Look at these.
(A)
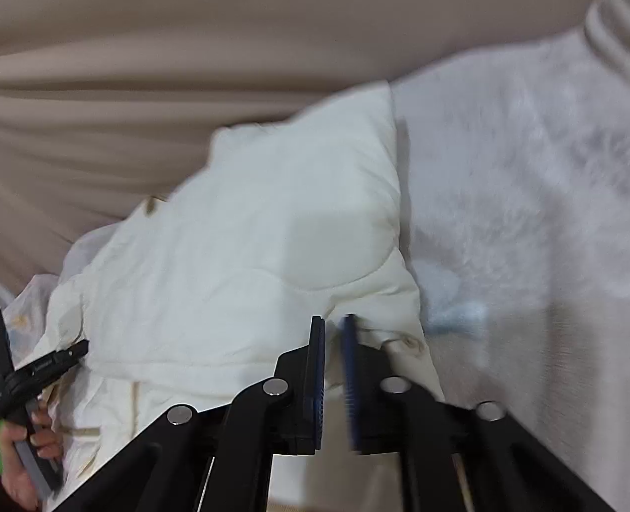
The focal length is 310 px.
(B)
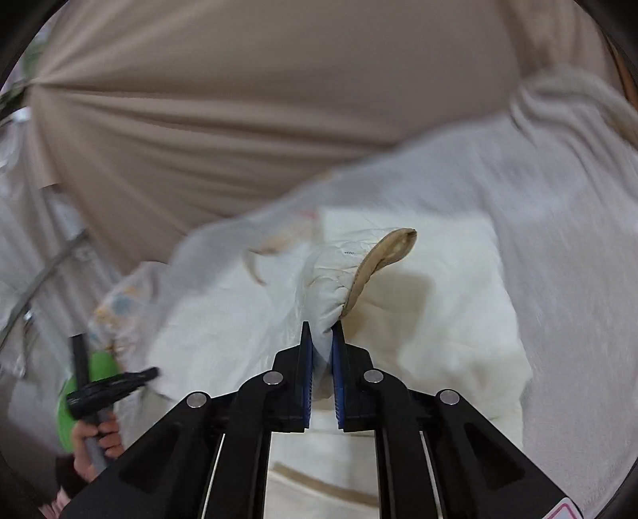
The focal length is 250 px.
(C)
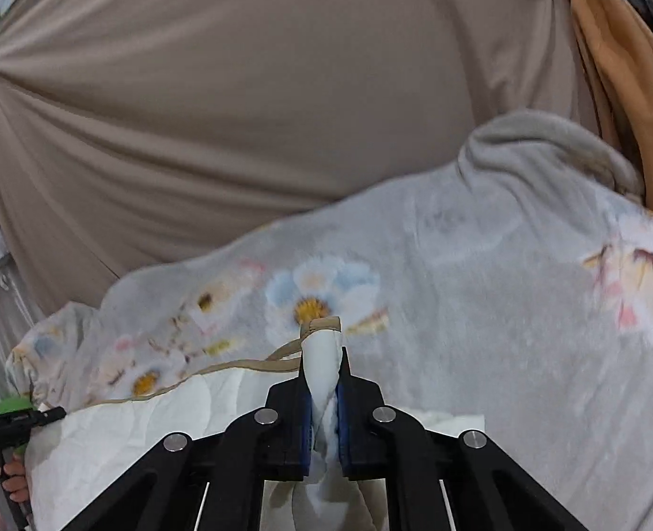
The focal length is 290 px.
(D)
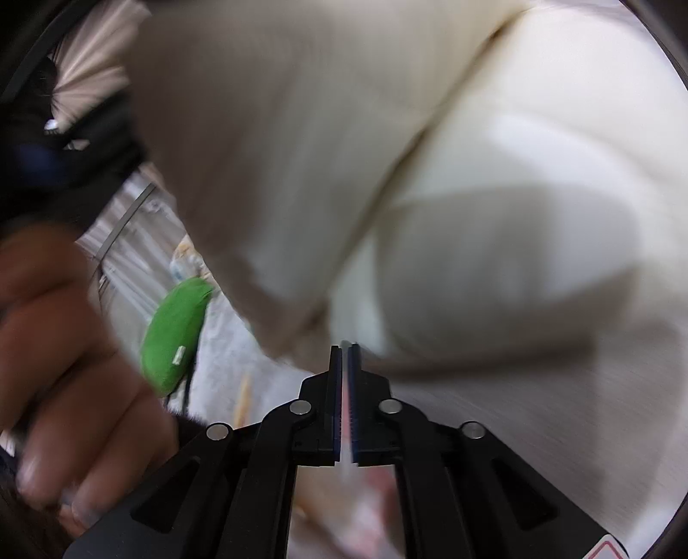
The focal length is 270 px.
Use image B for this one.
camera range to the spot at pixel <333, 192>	0.411 m
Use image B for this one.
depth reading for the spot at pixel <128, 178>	0.514 m
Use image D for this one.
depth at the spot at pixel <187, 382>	0.540 m
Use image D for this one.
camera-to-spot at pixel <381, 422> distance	0.071 m
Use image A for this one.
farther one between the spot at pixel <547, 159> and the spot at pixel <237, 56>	the spot at pixel <237, 56>
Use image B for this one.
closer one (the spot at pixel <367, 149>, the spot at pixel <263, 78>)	the spot at pixel <263, 78>
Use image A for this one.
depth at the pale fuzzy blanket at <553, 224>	0.113 m
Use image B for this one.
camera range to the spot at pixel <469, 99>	0.306 m
